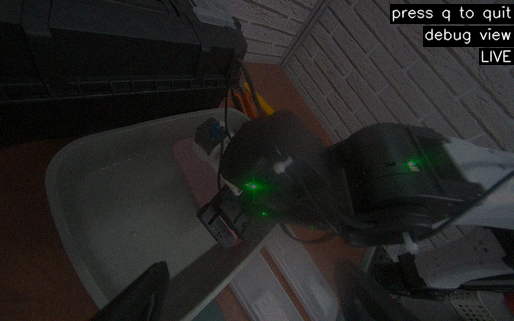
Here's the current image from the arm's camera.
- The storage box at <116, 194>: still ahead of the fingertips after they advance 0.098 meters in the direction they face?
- yep
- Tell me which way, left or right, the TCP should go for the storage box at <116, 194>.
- left
